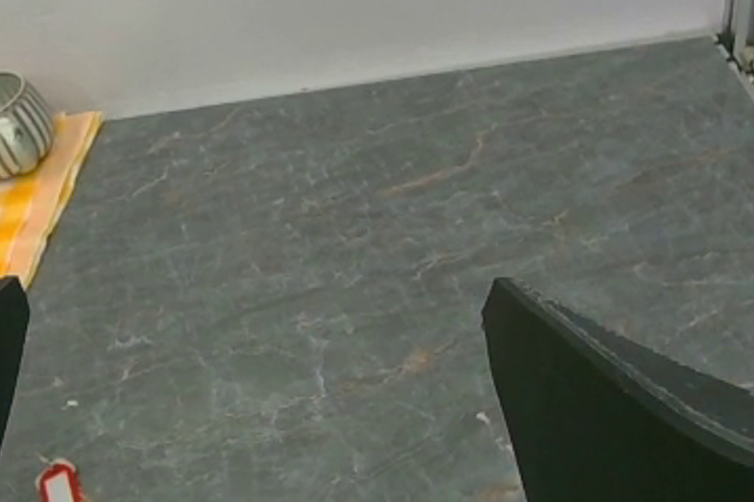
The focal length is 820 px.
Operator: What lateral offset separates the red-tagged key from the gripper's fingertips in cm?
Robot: left: 12.1
